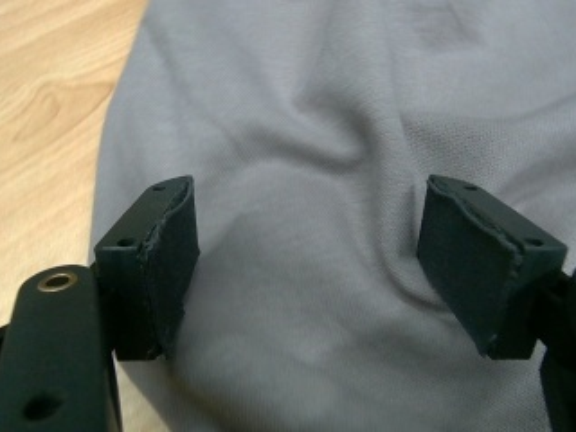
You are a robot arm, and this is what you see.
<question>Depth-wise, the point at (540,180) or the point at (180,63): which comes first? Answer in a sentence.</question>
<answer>The point at (540,180) is nearer.</answer>
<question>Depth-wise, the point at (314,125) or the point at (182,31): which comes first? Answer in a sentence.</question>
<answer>The point at (314,125) is nearer.</answer>
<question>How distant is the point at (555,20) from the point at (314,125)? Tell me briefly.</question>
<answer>Close to 12 cm.</answer>
